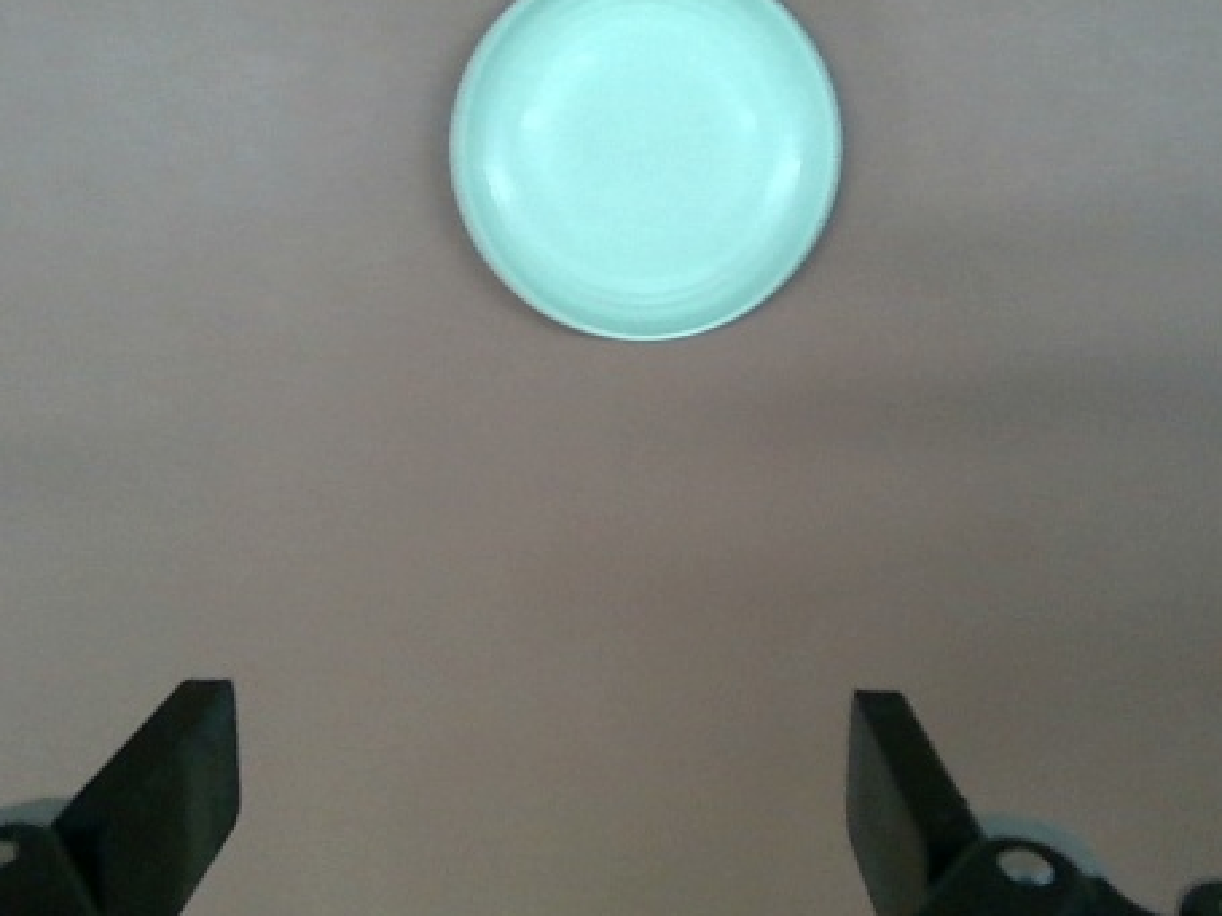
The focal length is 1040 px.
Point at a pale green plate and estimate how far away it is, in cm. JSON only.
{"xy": [645, 119], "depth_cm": 55.9}
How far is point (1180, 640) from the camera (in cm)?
63.3
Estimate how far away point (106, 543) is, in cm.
59.8
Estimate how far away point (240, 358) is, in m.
0.581
